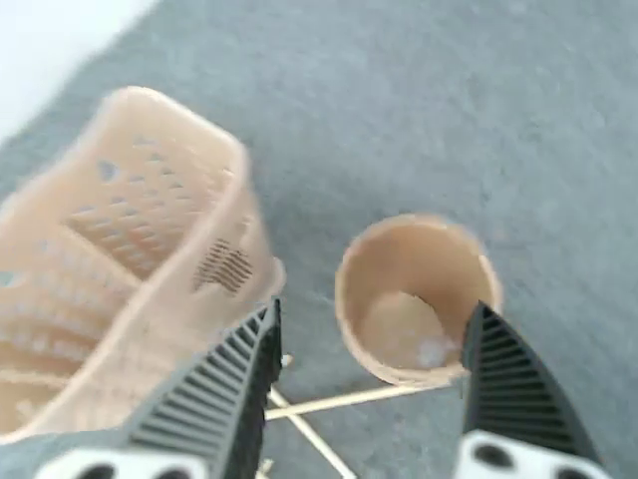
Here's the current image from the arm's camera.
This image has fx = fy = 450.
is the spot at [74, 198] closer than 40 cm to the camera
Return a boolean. true
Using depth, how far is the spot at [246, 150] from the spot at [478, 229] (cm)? About 20.1 cm.
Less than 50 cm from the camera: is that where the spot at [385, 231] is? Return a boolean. true
